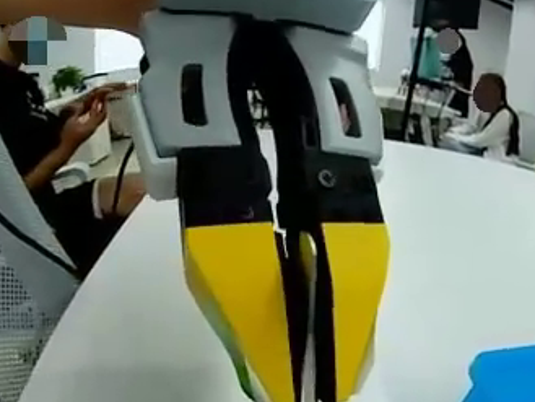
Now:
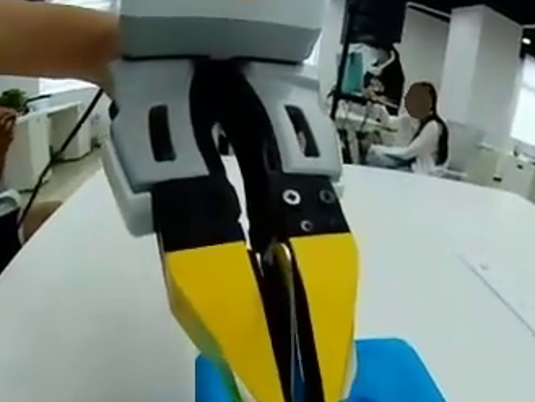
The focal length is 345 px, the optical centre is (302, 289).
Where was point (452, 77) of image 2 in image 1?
[516, 65]
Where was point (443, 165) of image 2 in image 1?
[514, 155]
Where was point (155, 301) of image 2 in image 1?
hidden
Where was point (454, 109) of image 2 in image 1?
[520, 99]
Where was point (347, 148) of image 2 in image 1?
[418, 133]
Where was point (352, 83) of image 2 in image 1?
[428, 69]
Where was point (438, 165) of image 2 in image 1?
[509, 154]
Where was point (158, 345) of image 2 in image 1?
hidden
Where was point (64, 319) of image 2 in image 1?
hidden
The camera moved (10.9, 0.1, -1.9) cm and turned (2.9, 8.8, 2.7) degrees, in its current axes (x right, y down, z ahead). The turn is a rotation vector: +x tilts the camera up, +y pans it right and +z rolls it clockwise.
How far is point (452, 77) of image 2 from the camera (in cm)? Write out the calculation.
Same point in image 1: (516, 65)
Lens distortion: too large to triangulate
Estimated depth ≈ 337.3 cm
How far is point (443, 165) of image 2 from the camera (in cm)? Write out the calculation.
Same point in image 1: (514, 155)
Lens distortion: too large to triangulate
Estimated depth ≈ 209.1 cm
